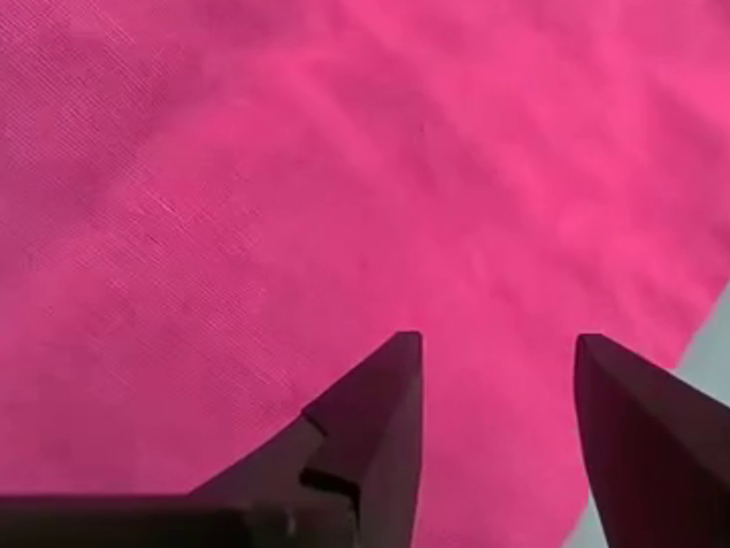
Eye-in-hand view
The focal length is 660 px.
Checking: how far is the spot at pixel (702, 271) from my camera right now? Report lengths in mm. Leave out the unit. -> 163
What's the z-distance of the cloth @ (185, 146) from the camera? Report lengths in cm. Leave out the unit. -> 12.6
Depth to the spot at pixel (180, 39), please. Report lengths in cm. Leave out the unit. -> 12.7
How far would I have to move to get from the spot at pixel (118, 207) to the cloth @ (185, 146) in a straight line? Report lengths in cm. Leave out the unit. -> 1.6
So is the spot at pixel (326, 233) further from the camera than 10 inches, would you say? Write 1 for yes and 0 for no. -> 0
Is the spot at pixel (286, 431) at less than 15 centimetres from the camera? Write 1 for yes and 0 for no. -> 1
